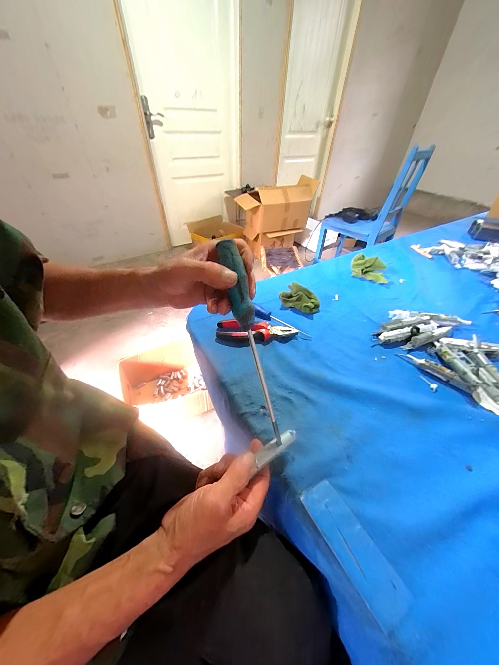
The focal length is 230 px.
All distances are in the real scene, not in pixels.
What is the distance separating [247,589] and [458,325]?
59.0cm

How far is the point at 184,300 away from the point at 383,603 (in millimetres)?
372

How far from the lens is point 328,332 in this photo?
482 mm

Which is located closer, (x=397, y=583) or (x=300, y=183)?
(x=397, y=583)

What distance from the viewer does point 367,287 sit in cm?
61.4

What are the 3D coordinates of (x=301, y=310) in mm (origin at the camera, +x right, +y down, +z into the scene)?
(121, -50, 529)

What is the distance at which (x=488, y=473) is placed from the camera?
28.7 centimetres

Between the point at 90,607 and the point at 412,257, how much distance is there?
1013 millimetres

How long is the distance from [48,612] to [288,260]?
1.602 metres

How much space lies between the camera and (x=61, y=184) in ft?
5.178

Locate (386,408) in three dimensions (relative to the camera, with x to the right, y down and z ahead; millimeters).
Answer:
(212, 117, 352)

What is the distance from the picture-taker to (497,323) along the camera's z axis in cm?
51.4

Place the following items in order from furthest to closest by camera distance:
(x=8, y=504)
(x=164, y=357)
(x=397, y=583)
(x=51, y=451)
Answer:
(x=164, y=357)
(x=51, y=451)
(x=397, y=583)
(x=8, y=504)

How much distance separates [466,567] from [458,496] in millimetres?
65

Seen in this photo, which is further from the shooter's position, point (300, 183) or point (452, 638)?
point (300, 183)

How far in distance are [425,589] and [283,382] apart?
0.838ft

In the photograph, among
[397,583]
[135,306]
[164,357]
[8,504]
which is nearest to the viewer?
[8,504]

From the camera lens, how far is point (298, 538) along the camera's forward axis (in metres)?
0.263

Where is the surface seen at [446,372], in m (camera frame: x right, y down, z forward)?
(0.332, 0.067, 0.385)

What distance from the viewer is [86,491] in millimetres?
290

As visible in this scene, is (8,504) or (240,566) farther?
(240,566)

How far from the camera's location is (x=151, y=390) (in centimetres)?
106.4

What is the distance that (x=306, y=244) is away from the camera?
2.229 metres
